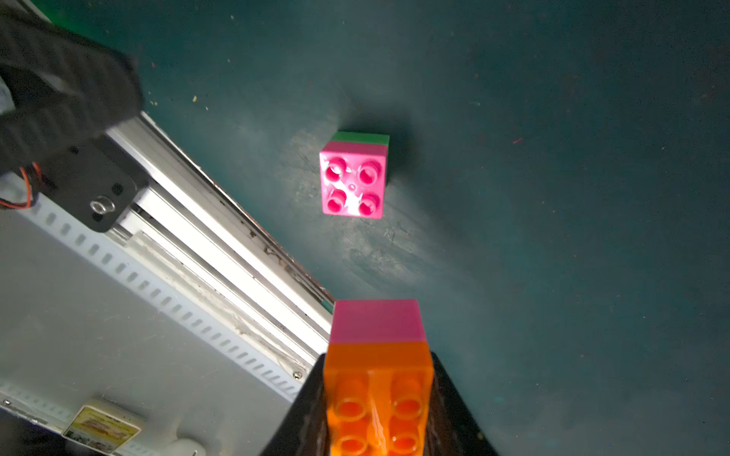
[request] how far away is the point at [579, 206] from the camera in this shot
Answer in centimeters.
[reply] 16 cm.
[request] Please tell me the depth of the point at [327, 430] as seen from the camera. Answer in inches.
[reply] 3 in.
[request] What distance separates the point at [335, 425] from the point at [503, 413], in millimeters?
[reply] 292 mm.
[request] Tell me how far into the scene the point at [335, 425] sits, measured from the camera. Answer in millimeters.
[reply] 75 mm.
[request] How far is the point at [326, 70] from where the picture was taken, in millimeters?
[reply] 140 mm.
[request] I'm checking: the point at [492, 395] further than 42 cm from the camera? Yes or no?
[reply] No.
